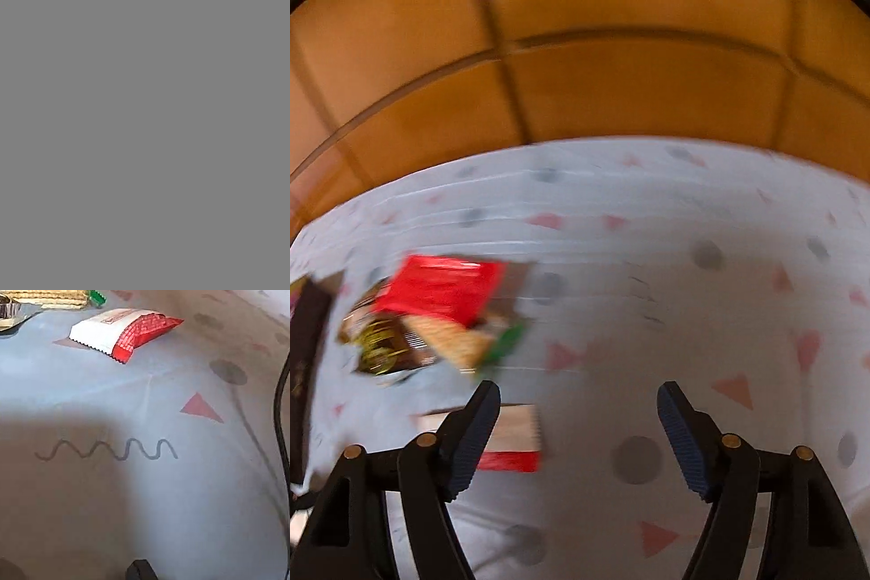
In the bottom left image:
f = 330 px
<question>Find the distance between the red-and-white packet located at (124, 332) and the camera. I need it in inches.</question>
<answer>8.4 in</answer>
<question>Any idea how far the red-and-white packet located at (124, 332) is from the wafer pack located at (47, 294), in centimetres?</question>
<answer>7.9 cm</answer>
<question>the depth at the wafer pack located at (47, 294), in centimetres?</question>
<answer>24.1 cm</answer>
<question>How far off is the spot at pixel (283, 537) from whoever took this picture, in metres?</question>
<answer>0.156 m</answer>
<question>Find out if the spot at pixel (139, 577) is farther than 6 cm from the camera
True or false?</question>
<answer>true</answer>
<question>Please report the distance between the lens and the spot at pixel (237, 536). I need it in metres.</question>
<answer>0.147 m</answer>
